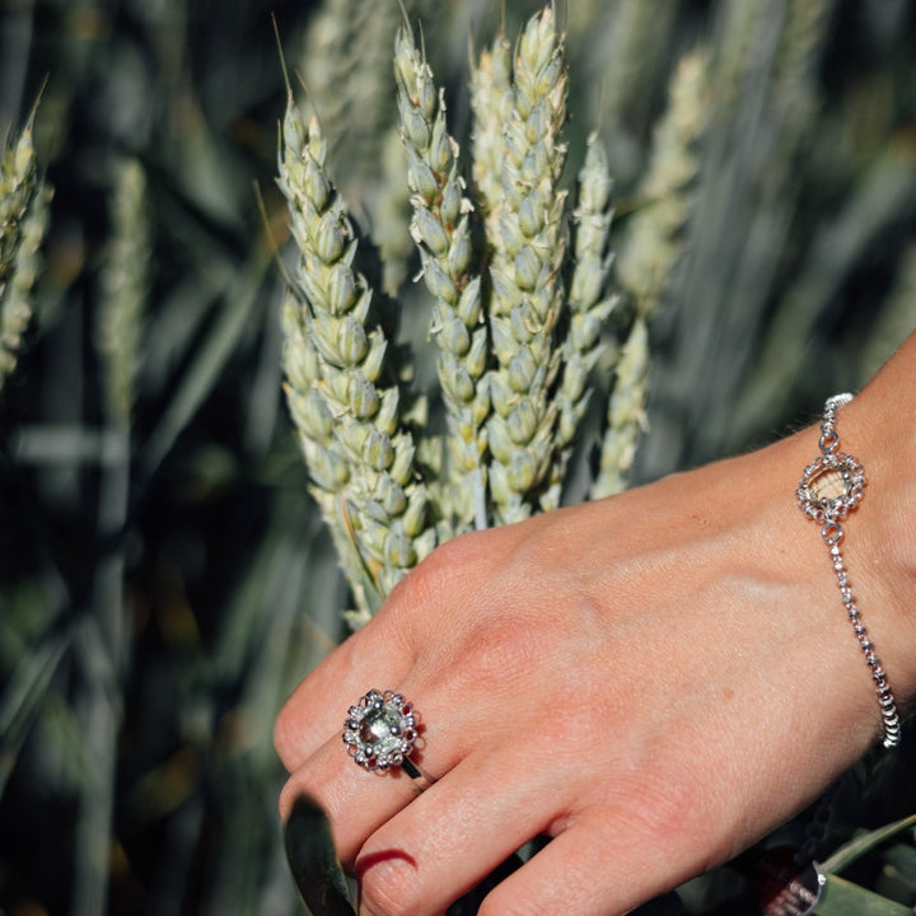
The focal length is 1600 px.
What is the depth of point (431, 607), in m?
0.269
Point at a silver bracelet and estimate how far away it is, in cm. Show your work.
Location: (828, 512)
Edges: (828, 400), (887, 746)
Span in the image = √((887 - 828)² + (746 - 400)²) = 351 px
Actual span ≈ 5.7 cm
Depth = focal length · actual span / span in the image = 1600 · 5.7 / 351 = 26.0 cm
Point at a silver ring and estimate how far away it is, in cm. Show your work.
Location: (382, 732)
Edges: (369, 691), (411, 777)
Span in the image = √((411 - 369)² + (777 - 691)²) = 96 px
Actual span ≈ 1.5 cm
Depth = focal length · actual span / span in the image = 1600 · 1.5 / 96 = 25.0 cm
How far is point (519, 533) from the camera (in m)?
0.275
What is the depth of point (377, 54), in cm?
35.6
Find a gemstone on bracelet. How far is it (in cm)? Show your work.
Location: (831, 486)
Edges: (807, 514), (855, 459)
Span in the image = √((855 - 807)² + (514 - 459)²) = 73 px
Actual span ≈ 1.2 cm
Depth = focal length · actual span / span in the image = 1600 · 1.2 / 73 = 26.3 cm
